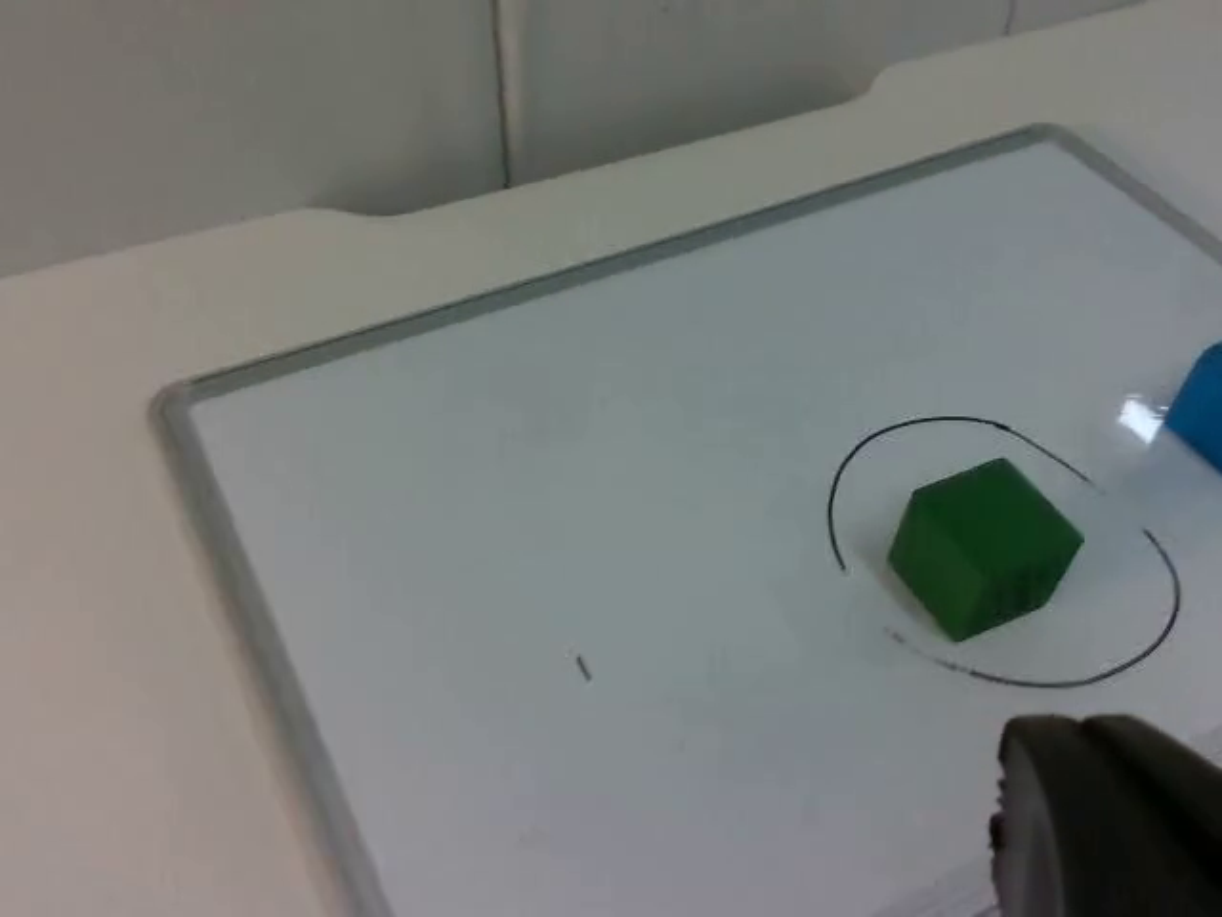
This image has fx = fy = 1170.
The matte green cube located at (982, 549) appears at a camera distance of 47 cm.
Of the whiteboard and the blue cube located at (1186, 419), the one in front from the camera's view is the whiteboard.
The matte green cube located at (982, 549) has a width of 7 cm.
